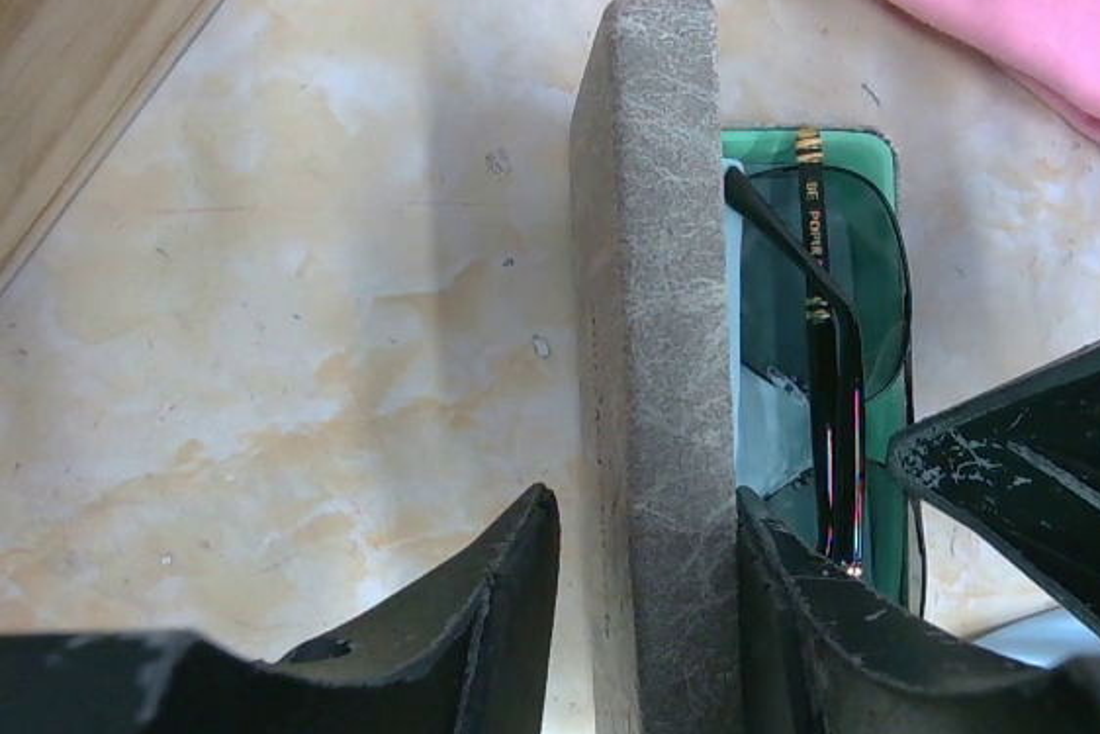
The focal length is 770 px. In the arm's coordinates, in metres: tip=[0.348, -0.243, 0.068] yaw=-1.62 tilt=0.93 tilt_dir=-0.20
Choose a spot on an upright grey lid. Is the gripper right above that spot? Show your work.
Upright grey lid: pixel (656, 329)
Going straight down, the gripper lands at: (641, 506)
Error right in the image ~ -0.004 m
Error up in the image ~ 0.030 m
Image right, in the arm's axes = (cos(yaw), sin(yaw)) = (cos(-1.62), sin(-1.62)) = (-0.049, -0.999)
Image up, in the arm's axes = (-sin(yaw), cos(yaw)) = (0.999, -0.049)
Move = error right * image right + error up * image up = -0.004 * (-0.049, -0.999) + 0.030 * (0.999, -0.049) = (0.030, 0.003) m
Target = tip + move = (0.348, -0.243) + (0.030, 0.003) = (0.378, -0.240) m
Distance to move = sqrt(0.030**2 + 0.003**2) = 0.030 m
Lined up (within 0.02 m)? 0.030 >= 0.02, so no
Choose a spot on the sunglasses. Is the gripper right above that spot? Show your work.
Sunglasses: pixel (832, 388)
Going straight down, the gripper lands at: (641, 506)
Error right in the image ~ 0.050 m
Error up in the image ~ 0.025 m
Image right, in the arm's axes = (cos(yaw), sin(yaw)) = (cos(-1.62), sin(-1.62)) = (-0.049, -0.999)
Image up, in the arm's axes = (-sin(yaw), cos(yaw)) = (0.999, -0.049)
Move = error right * image right + error up * image up = 0.050 * (-0.049, -0.999) + 0.025 * (0.999, -0.049) = (0.023, -0.051) m
Target = tip + move = (0.348, -0.243) + (0.023, -0.051) = (0.371, -0.294) m
Distance to move = sqrt(0.023**2 + (-0.051)**2) = 0.056 m
Lined up (within 0.02 m)? 0.056 >= 0.02, so no
